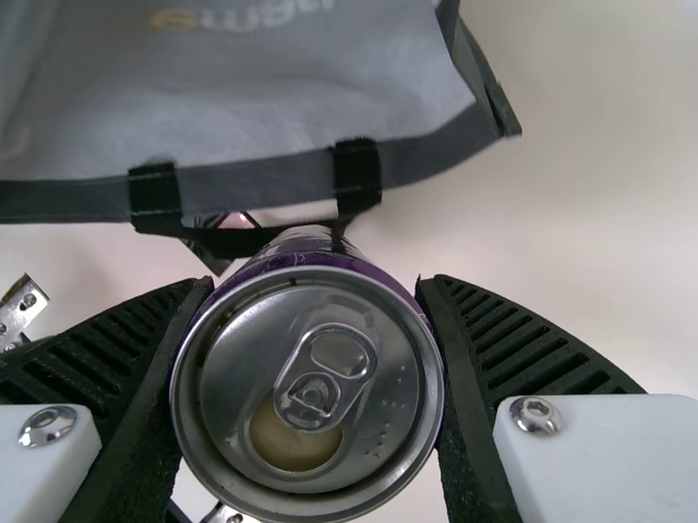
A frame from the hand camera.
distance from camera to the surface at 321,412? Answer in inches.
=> 3.3
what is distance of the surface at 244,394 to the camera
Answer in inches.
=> 3.4
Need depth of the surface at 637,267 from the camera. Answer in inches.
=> 13.2
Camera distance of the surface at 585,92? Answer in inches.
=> 14.1
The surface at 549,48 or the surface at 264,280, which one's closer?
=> surface at 264,280
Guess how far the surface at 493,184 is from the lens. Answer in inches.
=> 14.1
